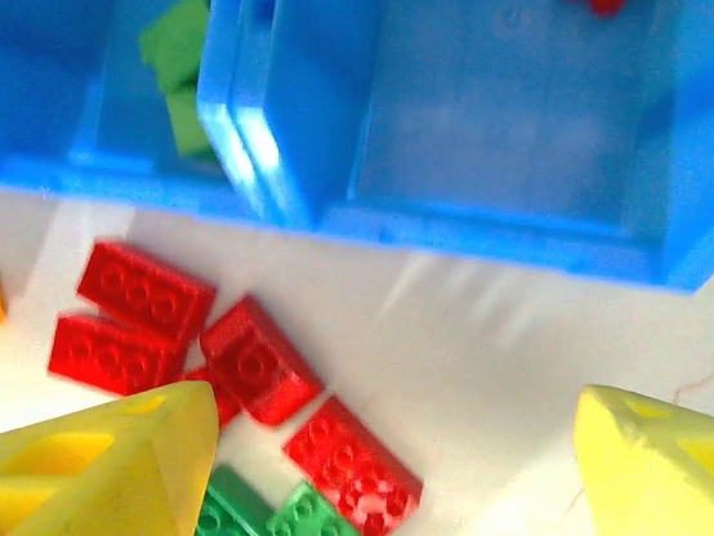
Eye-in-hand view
What distance along the pointing axis separates the jaws from the green brick at pixel (307, 516)? Report lengths in cm. -> 8.0
how much to move the arm left or right and up or down so it lines up with the green brick at pixel (307, 516)
Report lengths in cm. -> left 4.1; down 15.5
